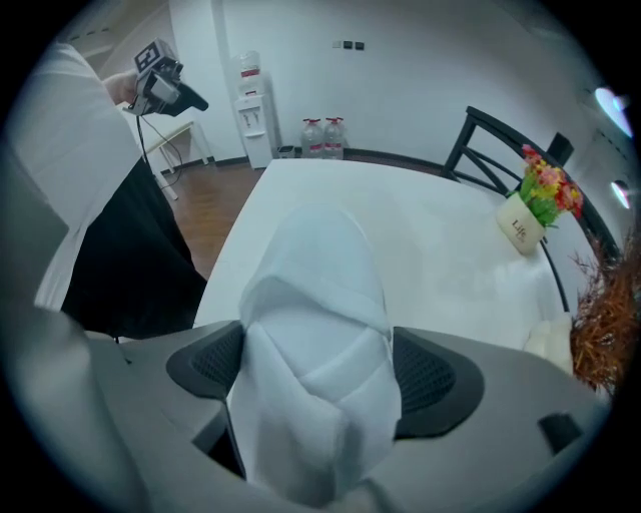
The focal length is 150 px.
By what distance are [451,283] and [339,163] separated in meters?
0.311

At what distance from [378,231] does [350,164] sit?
19.5cm

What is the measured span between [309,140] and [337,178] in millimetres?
1813

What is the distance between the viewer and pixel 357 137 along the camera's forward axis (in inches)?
69.71

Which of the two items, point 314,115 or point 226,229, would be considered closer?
point 226,229

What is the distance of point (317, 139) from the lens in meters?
1.605

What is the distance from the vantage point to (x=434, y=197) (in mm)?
254

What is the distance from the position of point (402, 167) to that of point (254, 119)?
6.597ft

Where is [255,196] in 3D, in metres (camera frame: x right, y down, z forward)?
(-0.112, -0.102, 0.253)

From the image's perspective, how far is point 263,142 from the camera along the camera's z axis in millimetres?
1511

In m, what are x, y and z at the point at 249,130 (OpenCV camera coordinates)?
(-0.783, -1.419, 1.376)

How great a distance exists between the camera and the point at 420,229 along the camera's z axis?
21.0cm

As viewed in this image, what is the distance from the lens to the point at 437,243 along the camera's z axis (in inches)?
7.74

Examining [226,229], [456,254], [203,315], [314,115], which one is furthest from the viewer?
[314,115]

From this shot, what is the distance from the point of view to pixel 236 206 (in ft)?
4.682

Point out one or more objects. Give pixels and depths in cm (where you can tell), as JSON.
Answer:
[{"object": "white slipper", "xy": [315, 331]}, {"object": "white table", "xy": [441, 239], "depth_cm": 20.1}]

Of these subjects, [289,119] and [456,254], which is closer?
[456,254]

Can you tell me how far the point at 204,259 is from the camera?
44.03 inches
